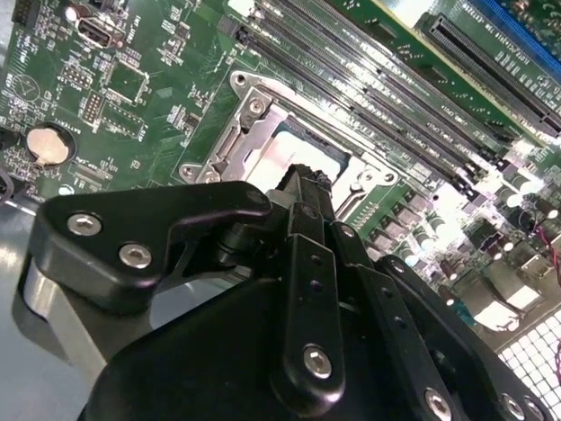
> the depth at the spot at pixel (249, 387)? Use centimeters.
6.0 centimeters
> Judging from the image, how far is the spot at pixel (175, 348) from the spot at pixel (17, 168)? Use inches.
7.2 inches
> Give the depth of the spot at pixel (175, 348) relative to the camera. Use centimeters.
6.1 centimeters
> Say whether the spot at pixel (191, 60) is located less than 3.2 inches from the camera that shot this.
No
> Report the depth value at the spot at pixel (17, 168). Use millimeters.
189 millimeters
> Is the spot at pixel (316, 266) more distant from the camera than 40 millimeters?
Yes
